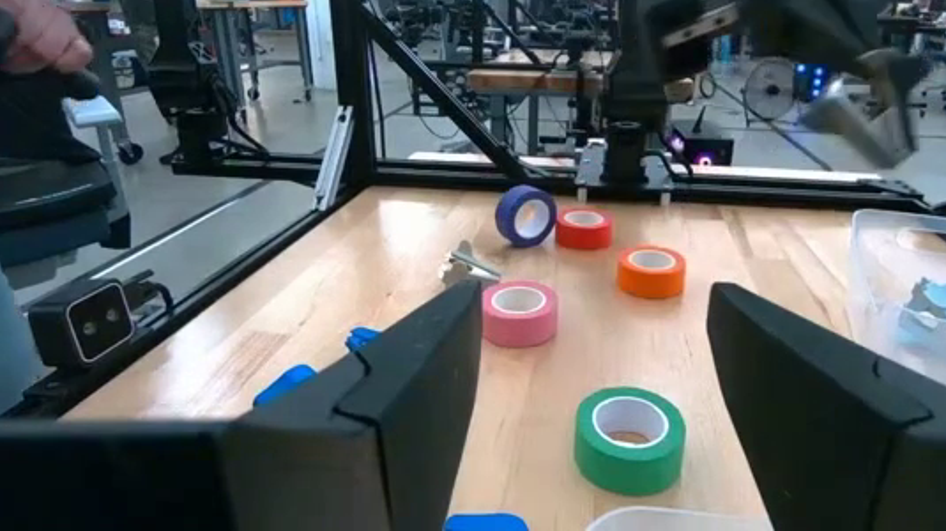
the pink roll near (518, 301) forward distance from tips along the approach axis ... 31 cm
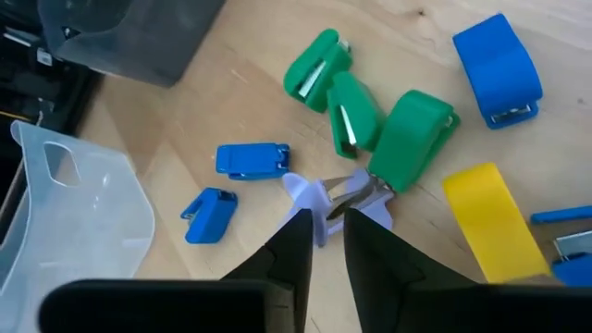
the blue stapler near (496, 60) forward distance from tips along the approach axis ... 1 cm
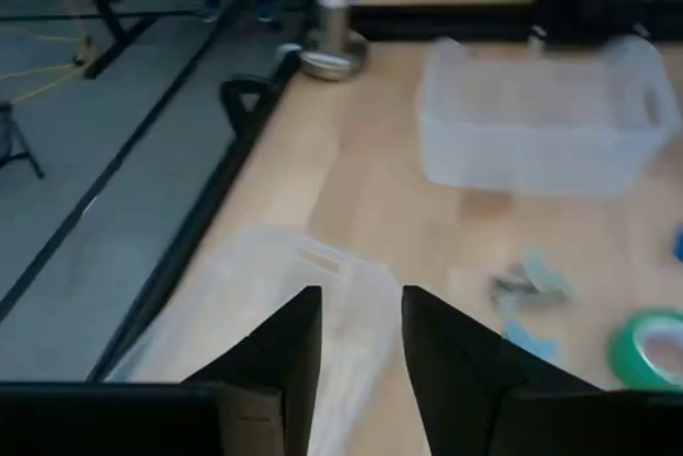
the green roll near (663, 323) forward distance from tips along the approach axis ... 14 cm
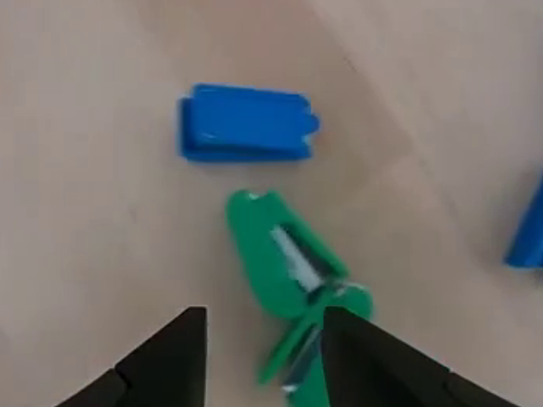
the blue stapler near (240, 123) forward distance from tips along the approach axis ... 4 cm
